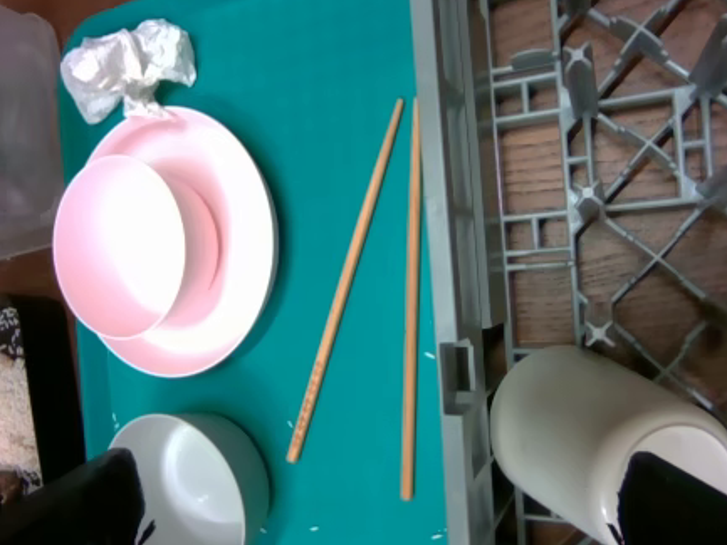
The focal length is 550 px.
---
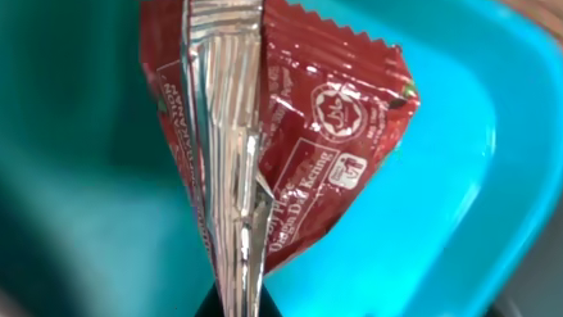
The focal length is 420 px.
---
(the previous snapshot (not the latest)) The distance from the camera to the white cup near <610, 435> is 18.0 centimeters.
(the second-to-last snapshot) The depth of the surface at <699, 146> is 25.7 centimeters.
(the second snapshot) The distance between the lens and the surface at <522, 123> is 13.5 centimeters.
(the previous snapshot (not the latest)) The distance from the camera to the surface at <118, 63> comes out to 38.0 centimeters.
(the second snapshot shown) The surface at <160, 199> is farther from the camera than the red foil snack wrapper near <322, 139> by 3.2 centimeters.
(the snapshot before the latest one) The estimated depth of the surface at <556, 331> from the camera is 29.3 centimeters.
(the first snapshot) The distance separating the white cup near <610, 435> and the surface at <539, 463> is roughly 4.1 centimeters.
